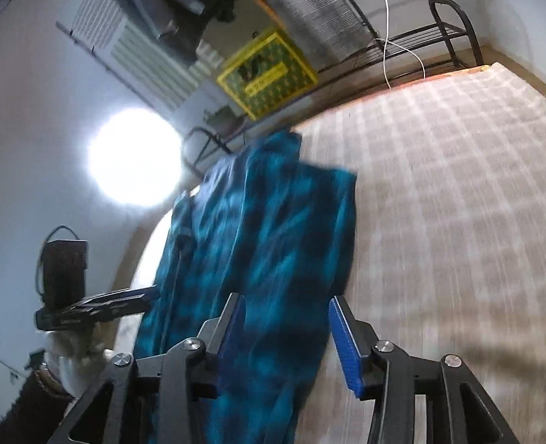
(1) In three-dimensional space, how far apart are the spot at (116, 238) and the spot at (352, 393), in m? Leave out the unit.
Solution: 2.963
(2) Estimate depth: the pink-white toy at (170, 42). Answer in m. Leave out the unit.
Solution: Can't see any pink-white toy.
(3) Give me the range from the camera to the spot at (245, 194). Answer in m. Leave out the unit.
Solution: 0.351
